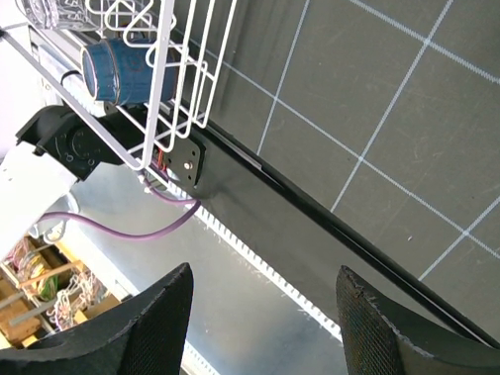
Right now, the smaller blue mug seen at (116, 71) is 31.2 centimetres from the gripper tips.
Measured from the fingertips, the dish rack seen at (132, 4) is 42.5 centimetres away.
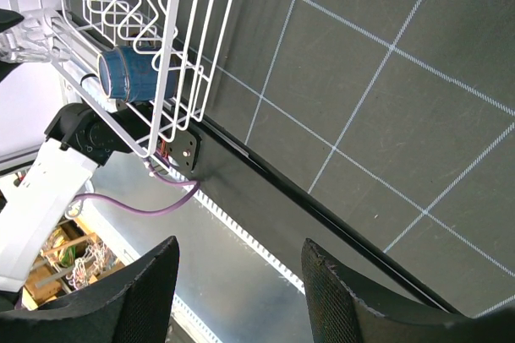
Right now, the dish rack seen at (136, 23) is 43.4 centimetres from the gripper tips.
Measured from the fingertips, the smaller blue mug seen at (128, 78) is 30.8 centimetres away.
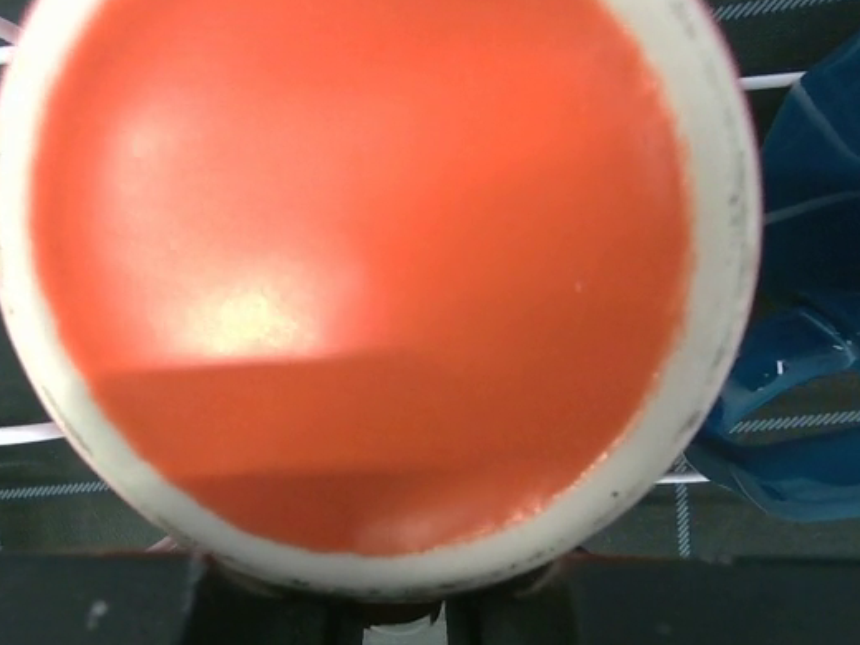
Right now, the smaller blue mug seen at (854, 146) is 10.6 centimetres from the gripper tips.
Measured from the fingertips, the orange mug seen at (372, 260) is 10.2 centimetres away.
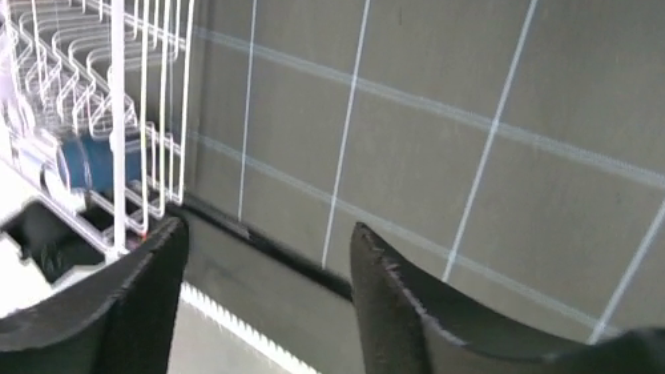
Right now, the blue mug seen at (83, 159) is 41.6 centimetres from the gripper tips.
